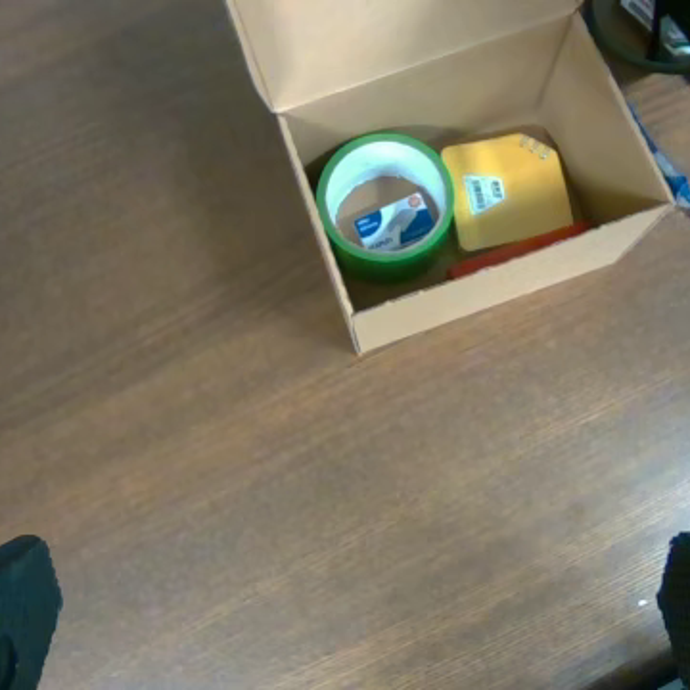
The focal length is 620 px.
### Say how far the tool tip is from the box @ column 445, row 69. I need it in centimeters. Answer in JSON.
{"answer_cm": 35.1}

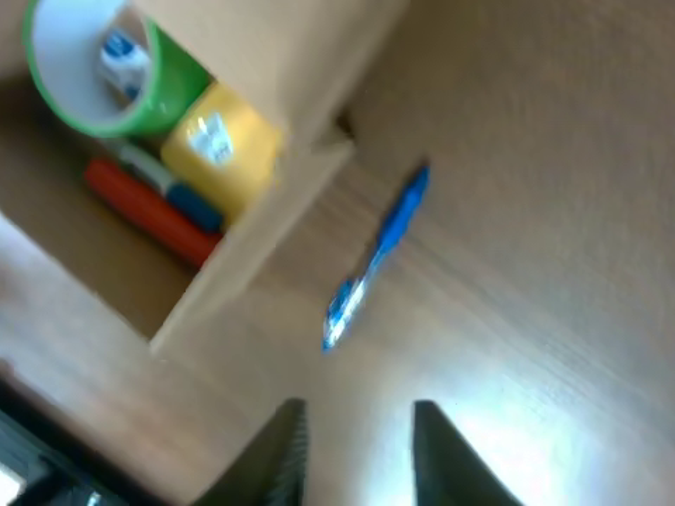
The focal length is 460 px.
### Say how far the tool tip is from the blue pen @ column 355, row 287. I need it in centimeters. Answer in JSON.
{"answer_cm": 20.8}

